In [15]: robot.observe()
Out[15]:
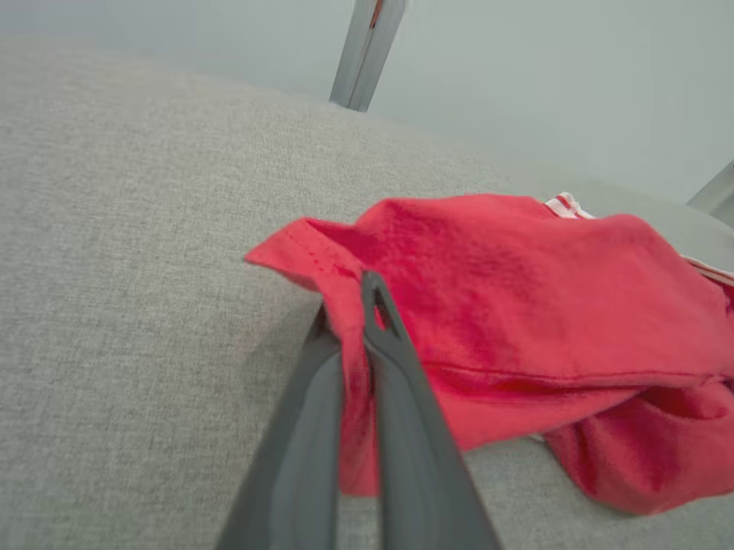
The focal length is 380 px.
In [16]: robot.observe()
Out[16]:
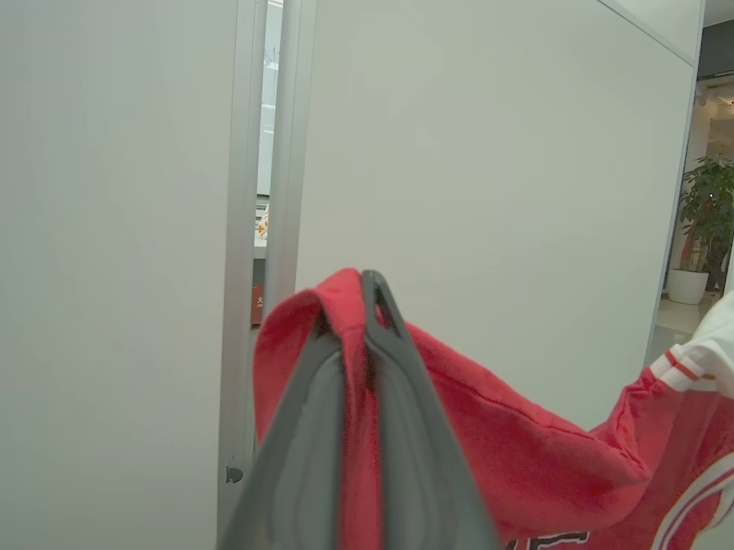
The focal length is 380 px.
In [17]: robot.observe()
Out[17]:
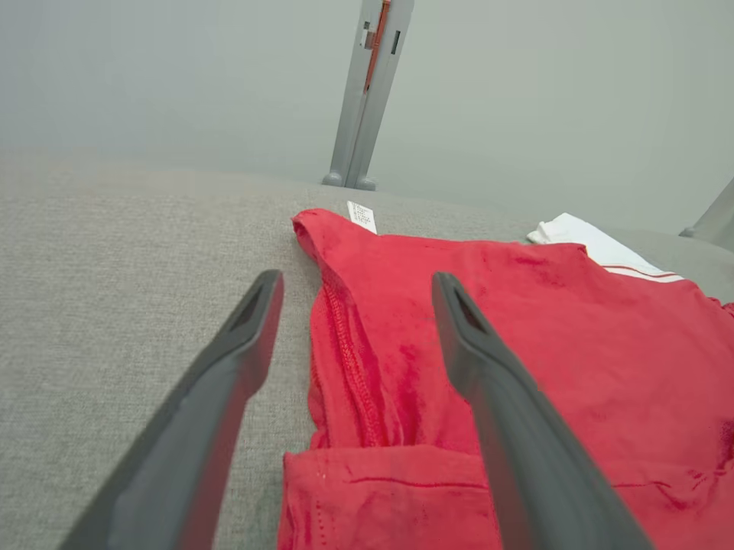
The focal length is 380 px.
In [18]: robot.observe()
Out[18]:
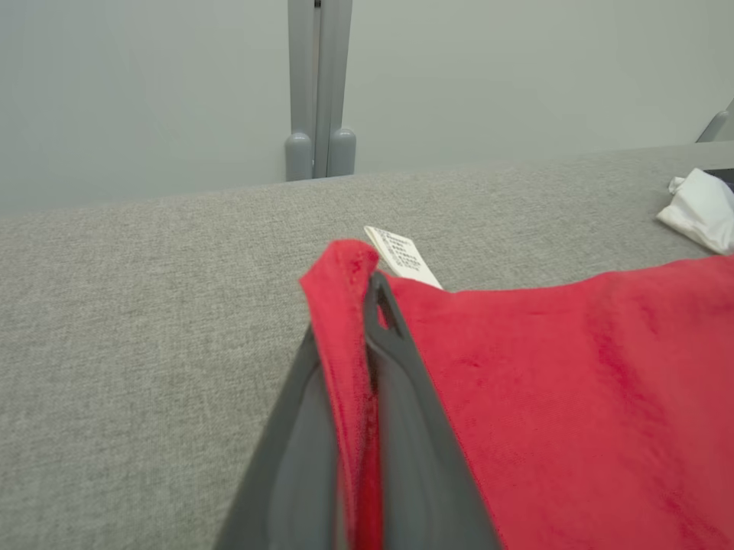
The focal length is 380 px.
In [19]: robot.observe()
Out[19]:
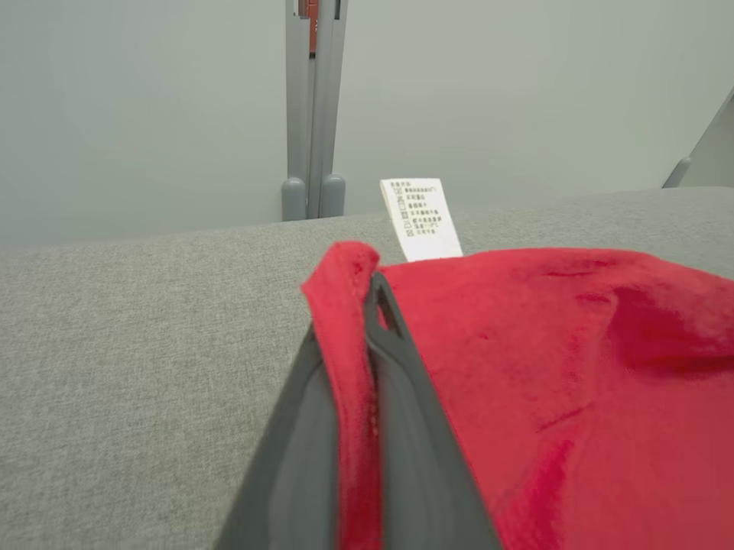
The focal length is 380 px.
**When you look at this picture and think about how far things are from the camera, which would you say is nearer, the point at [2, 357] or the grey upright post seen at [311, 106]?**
The nearer one is the point at [2, 357].

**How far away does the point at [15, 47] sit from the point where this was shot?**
14.3in from the camera.

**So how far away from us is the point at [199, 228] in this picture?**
Roughly 23.3in.

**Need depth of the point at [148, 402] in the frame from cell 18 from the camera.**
Depth: 4.6in.

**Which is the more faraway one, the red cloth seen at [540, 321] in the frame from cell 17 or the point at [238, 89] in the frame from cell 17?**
Looks like the point at [238, 89] in the frame from cell 17.

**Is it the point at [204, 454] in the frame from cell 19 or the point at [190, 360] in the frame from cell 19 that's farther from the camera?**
That would be the point at [190, 360] in the frame from cell 19.

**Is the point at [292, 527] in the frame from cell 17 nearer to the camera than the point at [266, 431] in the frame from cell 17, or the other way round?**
The point at [292, 527] in the frame from cell 17 is closer to the camera.

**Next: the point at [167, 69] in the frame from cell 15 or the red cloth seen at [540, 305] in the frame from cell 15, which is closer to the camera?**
The red cloth seen at [540, 305] in the frame from cell 15 is in front.

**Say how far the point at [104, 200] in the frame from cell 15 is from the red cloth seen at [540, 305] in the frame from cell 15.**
Somewhere around 7.6in.

